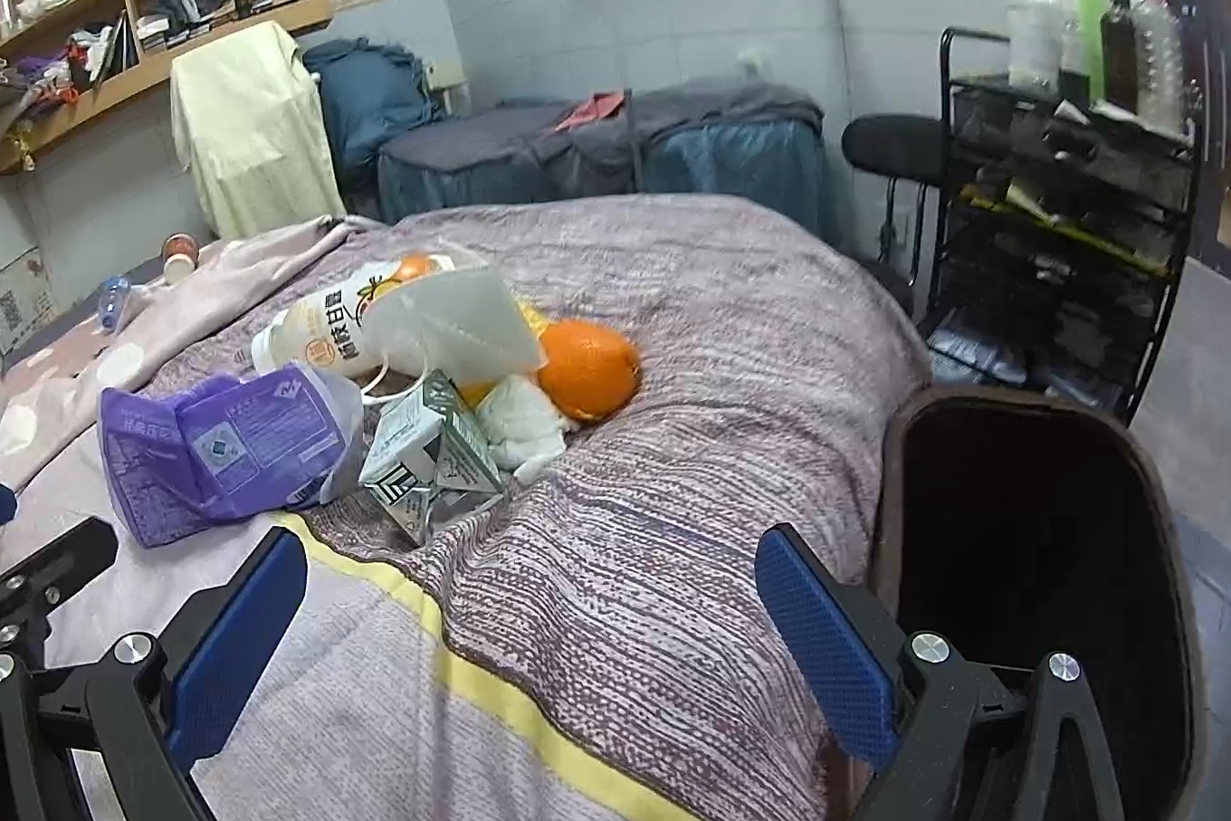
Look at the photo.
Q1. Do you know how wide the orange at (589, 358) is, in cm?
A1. Around 5.5 cm across.

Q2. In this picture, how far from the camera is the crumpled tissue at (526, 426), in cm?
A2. Looks like 29.9 cm.

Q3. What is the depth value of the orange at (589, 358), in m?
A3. It's 0.301 m away.

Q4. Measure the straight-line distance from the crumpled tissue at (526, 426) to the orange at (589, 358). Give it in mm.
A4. Somewhere around 50 mm.

